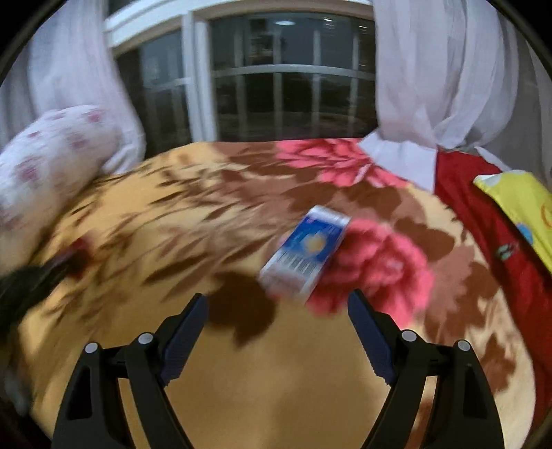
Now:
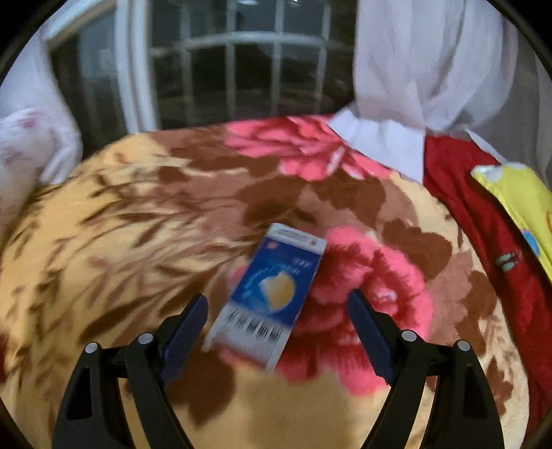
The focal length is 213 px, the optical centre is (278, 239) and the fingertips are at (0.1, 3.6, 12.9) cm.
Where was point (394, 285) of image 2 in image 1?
[400, 259]
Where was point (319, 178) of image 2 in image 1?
[349, 185]
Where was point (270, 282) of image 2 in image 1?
[309, 239]
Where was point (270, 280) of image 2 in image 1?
[308, 238]
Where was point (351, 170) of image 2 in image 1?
[374, 180]
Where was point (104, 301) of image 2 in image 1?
[173, 255]
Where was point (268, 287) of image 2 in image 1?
[307, 242]
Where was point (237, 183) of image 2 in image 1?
[285, 185]
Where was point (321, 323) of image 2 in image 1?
[342, 277]
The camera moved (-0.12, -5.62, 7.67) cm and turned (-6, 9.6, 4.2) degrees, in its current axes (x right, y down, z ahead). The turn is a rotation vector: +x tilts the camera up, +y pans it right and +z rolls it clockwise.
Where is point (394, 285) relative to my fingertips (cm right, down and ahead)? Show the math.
In image 1: (400, 259)
Lens distortion: too large to triangulate
Depth by eye ≈ 18.9 cm
Right of the camera ≈ 11.7 cm
Down from the camera ≈ 4.7 cm
Offset = (right, down, depth) - fingertips = (11.7, 4.7, 18.9) - (0.1, 3.6, 12.9) = (11.6, 1.1, 6.0) cm
If I closed now, would that point be between the fingertips? no
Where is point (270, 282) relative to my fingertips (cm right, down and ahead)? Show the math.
In image 1: (309, 239)
Lens distortion: small
Corrected for the turn = (309, 239) rotated by (6, -9.6, -4.2) degrees = (272, 216)
Shift in y = 216 - 282 = -66 px
Pixels from centre = 216 - 239 = -23 px
Depth = (focal length * move down - pixels from centre * move ahead) / shift = (213 * (-5.62) - (-23) * 7.67) / (-66) = (-1197.06 - (-176.41)) / (-66) = -1020.65 / (-66) = 15.5 cm
Right of the camera = (x - centre x) * depth / focal length = (270 - 278) * 15.5 / 213 = -0.6 cm
Down from the camera = (y - centre y) * depth / focal length = (282 - 239) * 15.5 / 213 = 3.1 cm
Offset = (right, down, depth) - fingertips = (-0.6, 3.1, 15.5) - (0.1, 3.6, 12.9) = (-0.7, -0.5, 2.6) cm
If I closed now, would that point be between the fingertips? no
